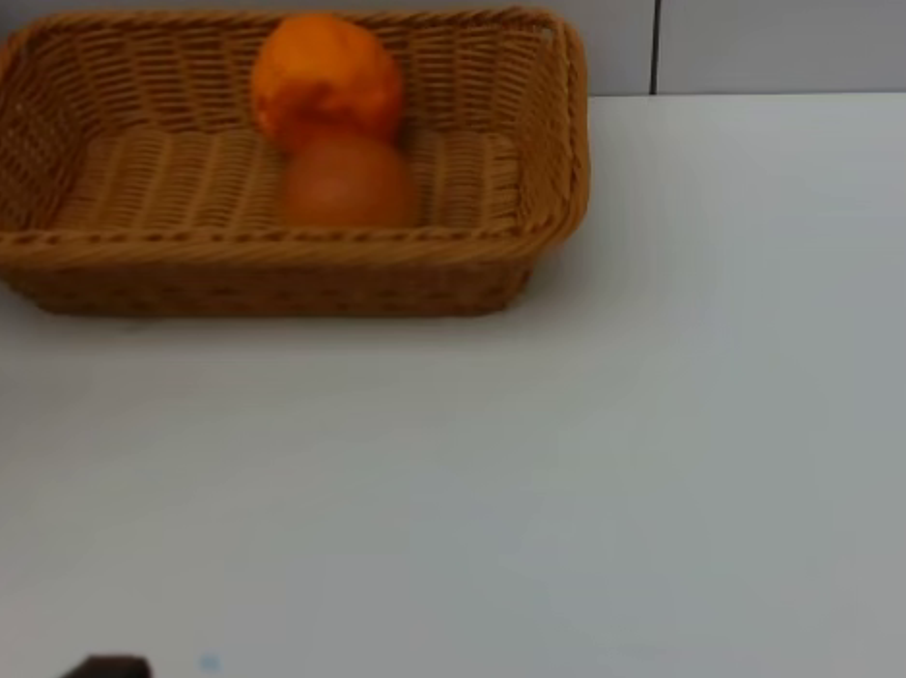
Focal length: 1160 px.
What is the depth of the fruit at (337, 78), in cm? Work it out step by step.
True span ≈ 7.2 cm
Endpoints: (252, 87), (398, 72)
Span in the image = sqrt((398 - 252)^2 + (87 - 72)^2) = 147 px
Depth = focal length * true span / span in the image = 1160 * 7.2 / 147 = 56.8 cm
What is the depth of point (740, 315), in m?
0.550
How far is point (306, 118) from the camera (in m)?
0.571
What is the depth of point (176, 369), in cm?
53.4
